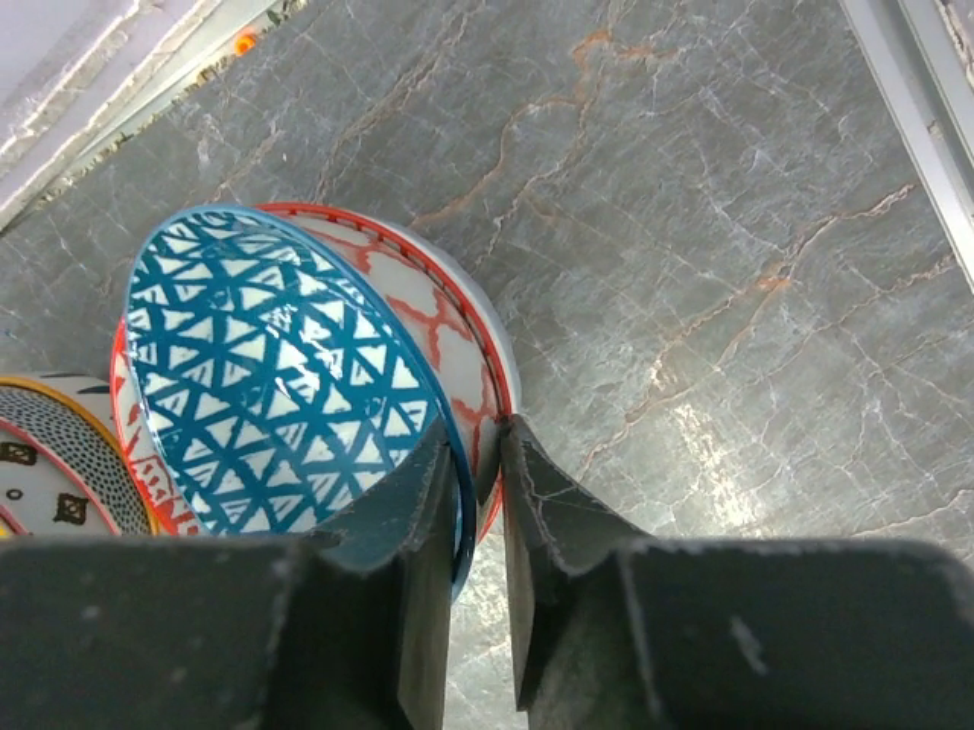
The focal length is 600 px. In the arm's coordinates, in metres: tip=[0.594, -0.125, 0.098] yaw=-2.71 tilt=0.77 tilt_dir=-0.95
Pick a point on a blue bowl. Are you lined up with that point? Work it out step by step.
Blue bowl: pixel (285, 387)
Where the gripper would land if lowered straight down: (479, 434)
Offset right in the image ≈ -0.066 m
Offset up in the image ≈ 0.006 m
Image right, in the arm's axes = (cos(yaw), sin(yaw)) = (cos(-2.71), sin(-2.71)) = (-0.908, -0.418)
Image up, in the arm's axes = (-sin(yaw), cos(yaw)) = (0.418, -0.908)
Move = offset right × image right + offset up × image up = -0.066 × (-0.908, -0.418) + 0.006 × (0.418, -0.908) = (0.062, 0.022) m
Target = tip + move = (0.594, -0.125) + (0.062, 0.022) = (0.656, -0.103) m
Distance to move = √(0.062² + 0.022²) = 0.066 m
Lined up (within 0.02 m)? 0.066 ≥ 0.02, so no
